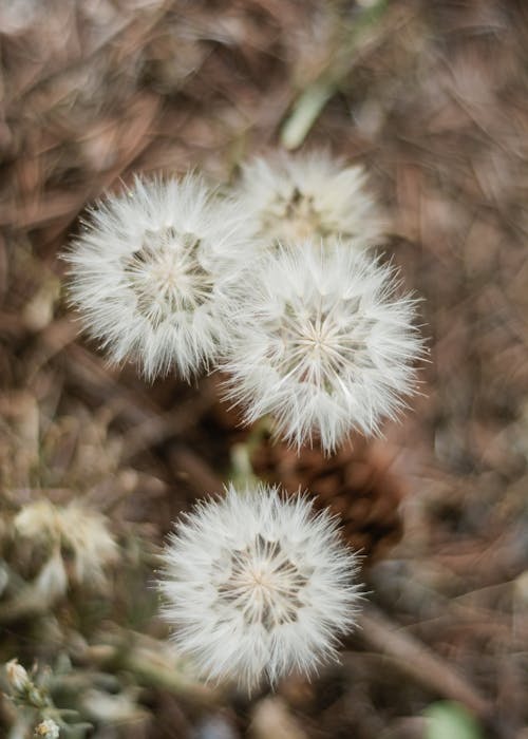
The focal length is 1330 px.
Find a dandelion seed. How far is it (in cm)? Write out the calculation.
Location: (322, 345)
Endpoints: (309, 442), (337, 244)
Size in pixels = sqrt((337 - 309)**2 + (442 - 244)**2) = 200 px
Actual size ~ 3.5 cm
Distance from the camera = focal length * actual size / size in pixels = 1330 * 3.5 / 200 = 23.3 cm
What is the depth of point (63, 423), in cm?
26.7
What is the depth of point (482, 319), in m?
0.28
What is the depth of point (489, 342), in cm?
27.7
